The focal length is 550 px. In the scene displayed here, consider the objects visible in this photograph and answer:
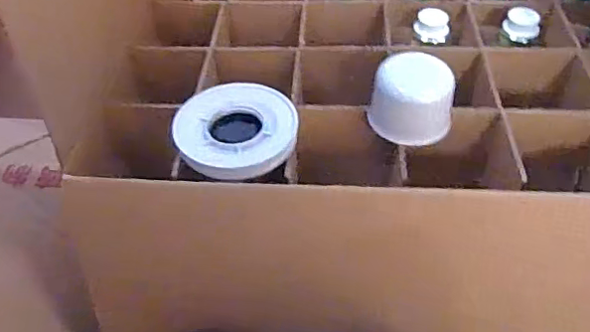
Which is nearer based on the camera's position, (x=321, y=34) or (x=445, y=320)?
(x=445, y=320)

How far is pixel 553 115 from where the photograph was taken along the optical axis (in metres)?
0.62

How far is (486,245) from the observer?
596mm

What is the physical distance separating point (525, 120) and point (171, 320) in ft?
1.57

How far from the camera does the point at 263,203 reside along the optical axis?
0.67 meters

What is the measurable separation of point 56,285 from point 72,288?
0.069 feet

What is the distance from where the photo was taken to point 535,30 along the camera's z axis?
2.259ft

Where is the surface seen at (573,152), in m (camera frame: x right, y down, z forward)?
(0.312, -0.015, 0.620)

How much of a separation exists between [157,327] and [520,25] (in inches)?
22.83

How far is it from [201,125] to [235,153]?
49 millimetres

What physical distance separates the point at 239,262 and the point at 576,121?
1.376 feet

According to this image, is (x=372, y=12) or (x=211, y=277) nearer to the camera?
(x=211, y=277)

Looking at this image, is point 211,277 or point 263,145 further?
point 211,277

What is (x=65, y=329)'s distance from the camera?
707 millimetres

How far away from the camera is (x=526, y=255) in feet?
1.91

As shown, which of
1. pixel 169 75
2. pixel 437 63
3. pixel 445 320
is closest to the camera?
pixel 437 63

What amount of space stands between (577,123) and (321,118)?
11.23 inches

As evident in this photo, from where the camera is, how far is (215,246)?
67.7 centimetres

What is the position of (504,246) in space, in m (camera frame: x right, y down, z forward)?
(0.223, 0.085, 0.590)

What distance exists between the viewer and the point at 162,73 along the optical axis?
2.276 ft

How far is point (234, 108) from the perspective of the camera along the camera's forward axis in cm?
57.9

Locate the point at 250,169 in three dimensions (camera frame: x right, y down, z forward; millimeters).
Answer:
(-44, 3, 548)

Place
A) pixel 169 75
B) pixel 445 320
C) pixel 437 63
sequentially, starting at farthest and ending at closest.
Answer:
pixel 169 75, pixel 445 320, pixel 437 63
